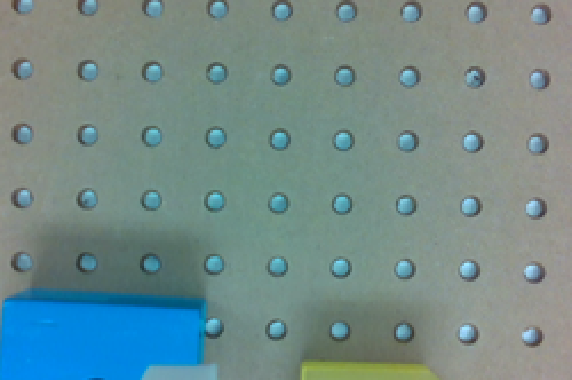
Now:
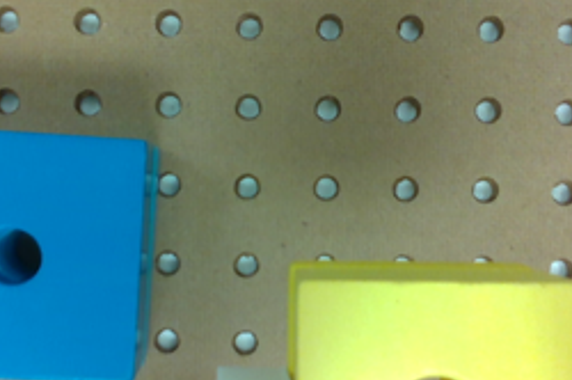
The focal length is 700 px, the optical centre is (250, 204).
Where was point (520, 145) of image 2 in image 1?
[495, 298]
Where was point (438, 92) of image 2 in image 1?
[429, 255]
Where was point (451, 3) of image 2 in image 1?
[439, 185]
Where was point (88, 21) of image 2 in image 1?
[150, 198]
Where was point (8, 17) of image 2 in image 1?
[87, 195]
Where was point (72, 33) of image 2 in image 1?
[138, 209]
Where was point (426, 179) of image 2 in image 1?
[420, 325]
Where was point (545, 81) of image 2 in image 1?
[515, 247]
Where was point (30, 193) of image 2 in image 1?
[111, 351]
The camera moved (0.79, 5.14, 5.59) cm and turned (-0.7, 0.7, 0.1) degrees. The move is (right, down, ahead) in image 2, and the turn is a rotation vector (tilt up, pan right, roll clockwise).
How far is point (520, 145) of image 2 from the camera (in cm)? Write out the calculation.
In image 1: (495, 298)
Lens distortion: small
Corrected for the turn = (495, 298) rotated by (0.7, -0.7, -0.1) degrees = (485, 289)
Disparity in y = 289 − 145 = 144 px
Pixels from centre = 289 − 204 = 85 px
Depth = (focal length × move down − pixels from centre × move ahead) / disparity = (700 × 5.14 − 85 × 5.59) / 144 = (3598 − 475.15) / 144 = 3122.85 / 144 = 21.7 cm
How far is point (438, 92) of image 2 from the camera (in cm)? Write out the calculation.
In image 1: (429, 255)
Lens distortion: small
Corrected for the turn = (429, 255) rotated by (0.7, -0.7, -0.1) degrees = (420, 246)
Disparity in y = 246 − 92 = 154 px
Pixels from centre = 246 − 204 = 42 px
Depth = (focal length × move down − pixels from centre × move ahead) / disparity = (700 × 5.14 − 42 × 5.59) / 154 = (3598 − 234.78) / 154 = 3363.22 / 154 = 21.8 cm
